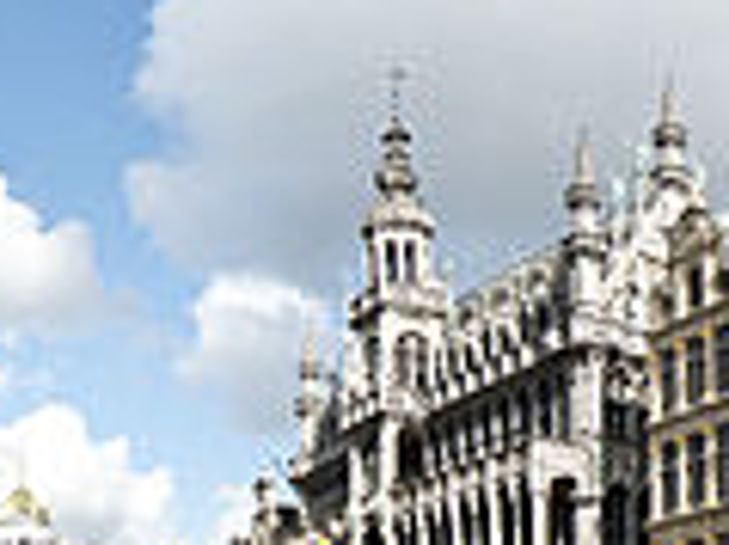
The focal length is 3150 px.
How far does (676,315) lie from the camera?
7812 cm

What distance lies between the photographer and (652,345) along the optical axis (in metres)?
79.4

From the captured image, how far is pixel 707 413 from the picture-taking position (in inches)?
2991

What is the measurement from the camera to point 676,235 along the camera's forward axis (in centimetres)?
7832

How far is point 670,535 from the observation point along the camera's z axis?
78418mm

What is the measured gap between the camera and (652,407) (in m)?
80.1
